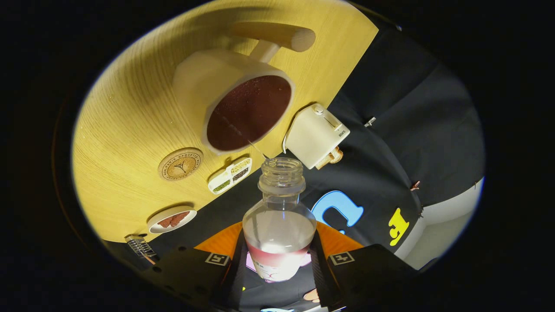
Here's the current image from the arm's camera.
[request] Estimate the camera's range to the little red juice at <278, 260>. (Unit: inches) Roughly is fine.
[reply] Approx. 4 inches
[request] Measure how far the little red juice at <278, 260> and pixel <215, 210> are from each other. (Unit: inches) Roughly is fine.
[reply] Approx. 23 inches
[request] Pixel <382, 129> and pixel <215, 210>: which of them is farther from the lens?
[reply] Pixel <382, 129>
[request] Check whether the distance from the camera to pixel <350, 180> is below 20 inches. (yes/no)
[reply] No
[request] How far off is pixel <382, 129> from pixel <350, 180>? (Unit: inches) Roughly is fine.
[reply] Approx. 24 inches
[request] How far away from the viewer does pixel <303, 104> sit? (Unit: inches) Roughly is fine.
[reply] Approx. 15 inches
